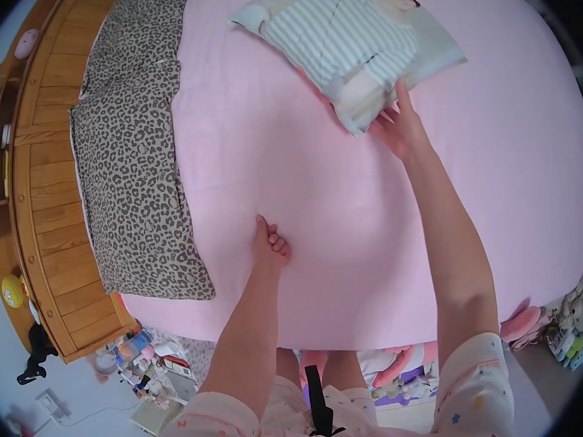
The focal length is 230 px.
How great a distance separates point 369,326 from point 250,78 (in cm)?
69.3

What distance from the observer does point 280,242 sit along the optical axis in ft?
1.653

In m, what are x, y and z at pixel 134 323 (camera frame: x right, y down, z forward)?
(-0.637, 0.431, 0.677)

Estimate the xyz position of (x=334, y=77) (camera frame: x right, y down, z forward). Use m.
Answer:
(0.078, -0.246, 0.332)

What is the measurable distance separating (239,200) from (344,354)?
602 millimetres

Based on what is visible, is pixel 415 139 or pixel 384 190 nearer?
pixel 415 139

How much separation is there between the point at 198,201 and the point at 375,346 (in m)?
0.624

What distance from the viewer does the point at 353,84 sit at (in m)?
0.324

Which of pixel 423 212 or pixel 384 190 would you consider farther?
pixel 384 190

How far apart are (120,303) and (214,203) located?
0.598 metres

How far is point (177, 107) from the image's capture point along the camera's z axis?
49.1 centimetres

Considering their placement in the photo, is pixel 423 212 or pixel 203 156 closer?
pixel 423 212

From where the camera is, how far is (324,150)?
47.0cm

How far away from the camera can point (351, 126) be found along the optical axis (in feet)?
1.238

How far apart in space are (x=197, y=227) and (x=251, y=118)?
0.993ft

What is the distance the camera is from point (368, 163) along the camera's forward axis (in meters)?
0.450

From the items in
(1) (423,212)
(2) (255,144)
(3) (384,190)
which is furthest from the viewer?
(2) (255,144)

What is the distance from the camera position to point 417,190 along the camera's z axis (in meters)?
0.279

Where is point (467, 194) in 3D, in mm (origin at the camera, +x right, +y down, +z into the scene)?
(407, -56, 399)

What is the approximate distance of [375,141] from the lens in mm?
432

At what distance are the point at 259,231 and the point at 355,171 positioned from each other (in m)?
0.255

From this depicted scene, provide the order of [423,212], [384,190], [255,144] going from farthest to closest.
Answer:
[255,144]
[384,190]
[423,212]

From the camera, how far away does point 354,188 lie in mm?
468
